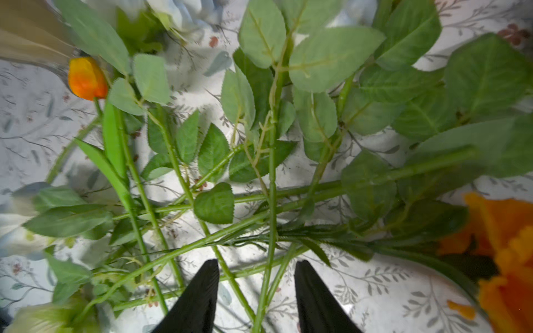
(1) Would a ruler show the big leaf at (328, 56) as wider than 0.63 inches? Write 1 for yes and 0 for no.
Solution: 1
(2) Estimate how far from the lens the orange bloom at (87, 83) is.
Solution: 7.7 inches
